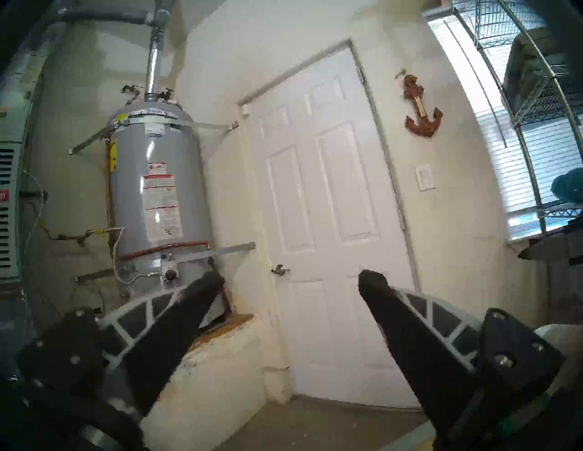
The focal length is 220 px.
In this photo, of the surface at (264, 163) and the surface at (475, 260), the one closer to the camera is the surface at (475, 260).
The distance from the camera to the surface at (175, 121) is 1.33 m.
The camera sees the surface at (267, 409) at a depth of 1.27 m.
From the viewpoint of this photo, the surface at (269, 312) is 1.41 m away.
